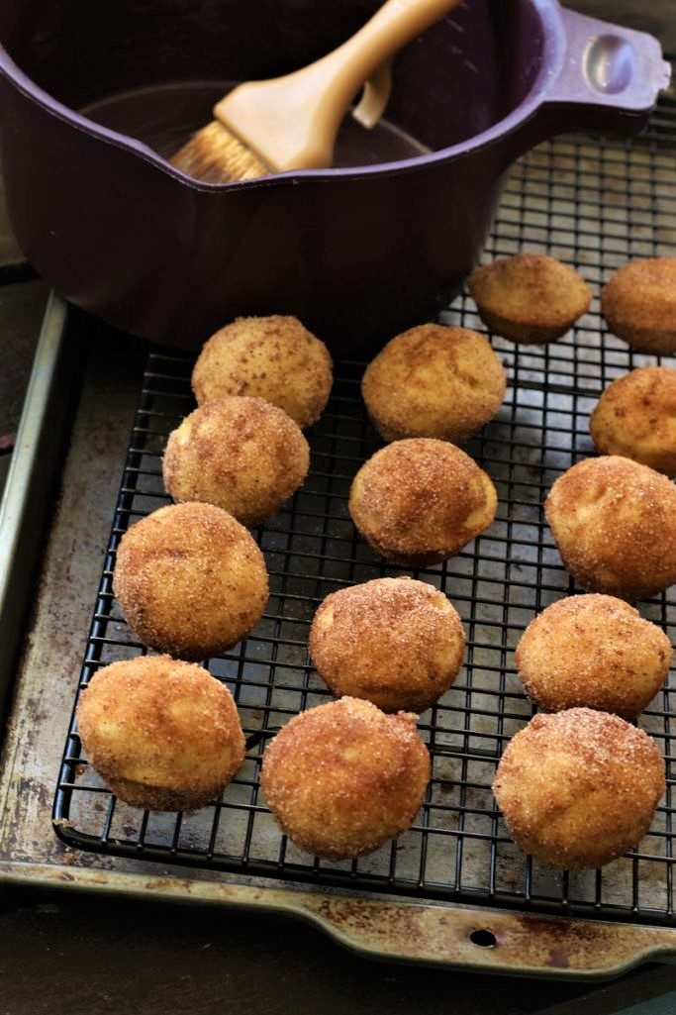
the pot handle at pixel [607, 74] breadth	4.1cm
